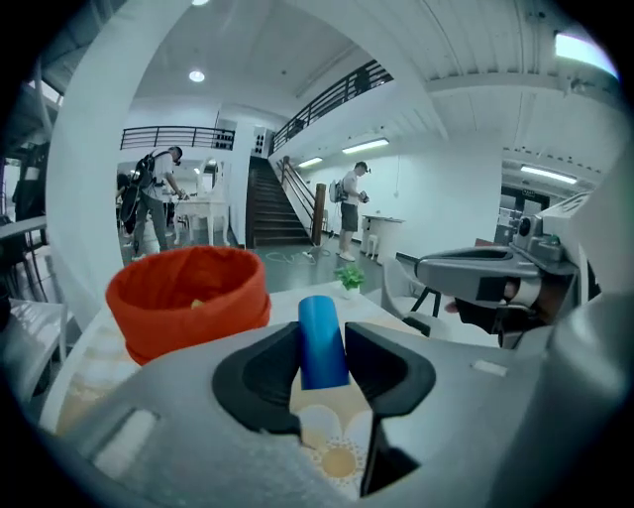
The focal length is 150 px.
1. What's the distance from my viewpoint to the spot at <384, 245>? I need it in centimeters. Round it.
Around 229 cm.
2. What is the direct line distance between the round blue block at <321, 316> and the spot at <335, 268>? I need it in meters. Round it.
It's about 2.01 m.
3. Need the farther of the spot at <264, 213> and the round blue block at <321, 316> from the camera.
The spot at <264, 213> is the more distant one.
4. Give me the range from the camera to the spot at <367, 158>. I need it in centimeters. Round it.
It's about 328 cm away.
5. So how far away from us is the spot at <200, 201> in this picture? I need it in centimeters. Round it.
Around 185 cm.
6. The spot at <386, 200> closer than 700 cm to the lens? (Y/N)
Y.
